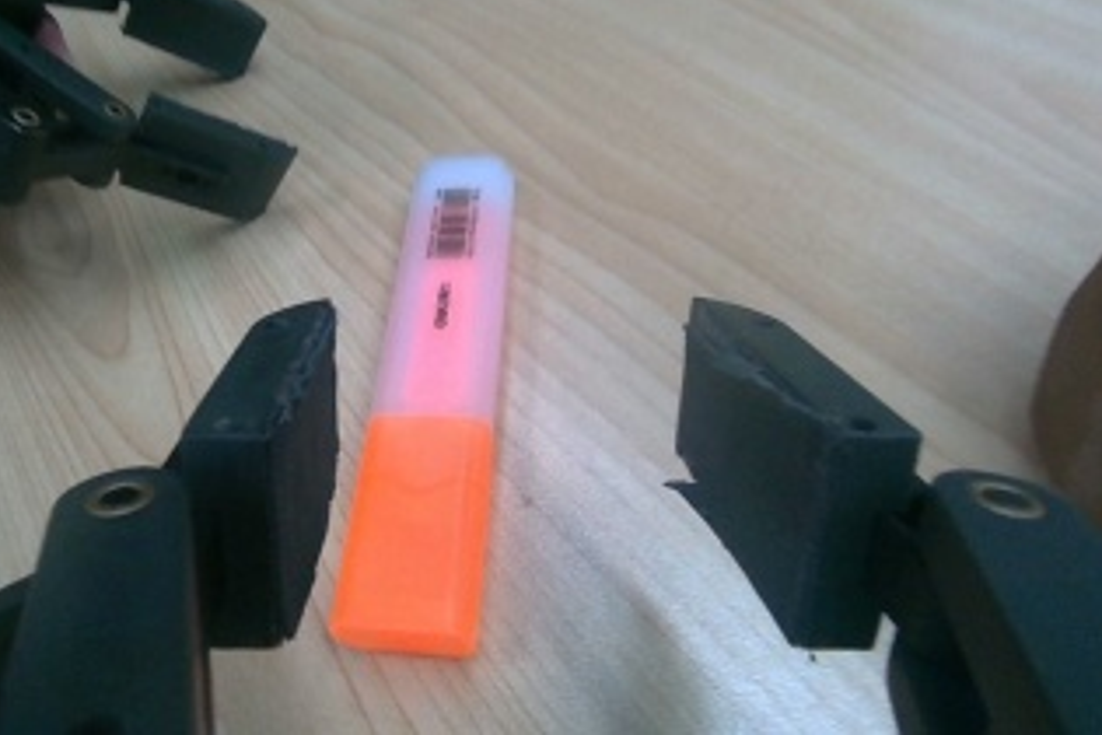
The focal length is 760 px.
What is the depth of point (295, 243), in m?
0.203
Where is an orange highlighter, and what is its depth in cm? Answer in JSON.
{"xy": [407, 593], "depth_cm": 12.4}
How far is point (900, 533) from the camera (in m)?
0.068
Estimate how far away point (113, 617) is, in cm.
5.3
